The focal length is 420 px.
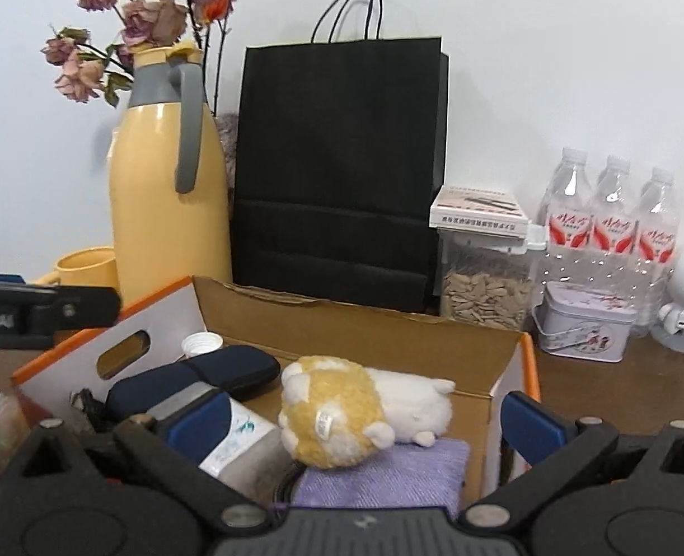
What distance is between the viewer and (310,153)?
477mm

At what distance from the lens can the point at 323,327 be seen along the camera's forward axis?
0.377m

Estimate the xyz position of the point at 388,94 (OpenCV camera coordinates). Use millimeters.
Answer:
(48, -199, 419)

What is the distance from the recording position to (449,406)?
0.274 meters

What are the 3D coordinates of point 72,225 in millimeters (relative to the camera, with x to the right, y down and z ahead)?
(-634, -128, 824)

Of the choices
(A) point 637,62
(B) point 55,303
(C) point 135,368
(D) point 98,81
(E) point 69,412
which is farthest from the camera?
(D) point 98,81

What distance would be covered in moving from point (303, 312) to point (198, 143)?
187 millimetres

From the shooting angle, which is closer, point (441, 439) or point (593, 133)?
point (441, 439)

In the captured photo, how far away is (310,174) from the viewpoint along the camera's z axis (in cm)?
48.5

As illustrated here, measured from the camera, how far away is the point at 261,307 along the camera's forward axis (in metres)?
0.395

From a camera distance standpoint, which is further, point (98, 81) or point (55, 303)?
point (98, 81)

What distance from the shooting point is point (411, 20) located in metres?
0.480

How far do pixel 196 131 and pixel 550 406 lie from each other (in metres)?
0.409

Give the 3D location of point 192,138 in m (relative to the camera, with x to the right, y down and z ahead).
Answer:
(-0.138, -0.128, 0.350)

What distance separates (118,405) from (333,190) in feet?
1.071

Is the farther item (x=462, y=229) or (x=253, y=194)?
(x=253, y=194)

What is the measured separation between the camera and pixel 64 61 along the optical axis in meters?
0.496

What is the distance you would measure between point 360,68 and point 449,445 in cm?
39.0

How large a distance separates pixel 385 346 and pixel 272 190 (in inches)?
10.07

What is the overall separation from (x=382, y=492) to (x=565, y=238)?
386 mm

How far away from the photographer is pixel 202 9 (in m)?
0.385

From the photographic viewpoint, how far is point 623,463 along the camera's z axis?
70 mm

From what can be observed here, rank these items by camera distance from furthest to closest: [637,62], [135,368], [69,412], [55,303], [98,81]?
[98,81] → [637,62] → [135,368] → [69,412] → [55,303]
